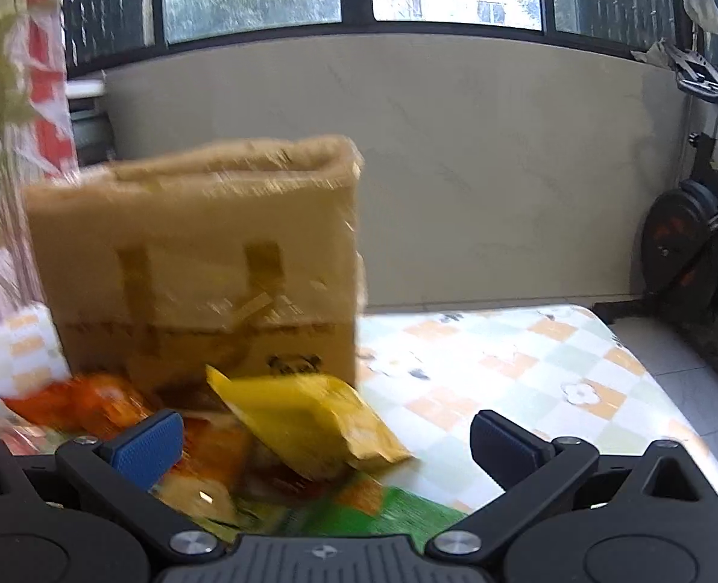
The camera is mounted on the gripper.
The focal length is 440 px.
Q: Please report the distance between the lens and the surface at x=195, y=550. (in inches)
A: 2.0 in.
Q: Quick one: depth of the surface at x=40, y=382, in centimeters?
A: 43.4 cm.
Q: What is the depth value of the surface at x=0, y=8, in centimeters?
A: 49.3 cm.
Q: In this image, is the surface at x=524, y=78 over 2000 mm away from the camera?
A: No.
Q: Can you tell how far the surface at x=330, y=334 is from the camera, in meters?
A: 0.367 m.
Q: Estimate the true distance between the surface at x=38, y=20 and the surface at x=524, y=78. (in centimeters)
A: 144.6 cm.
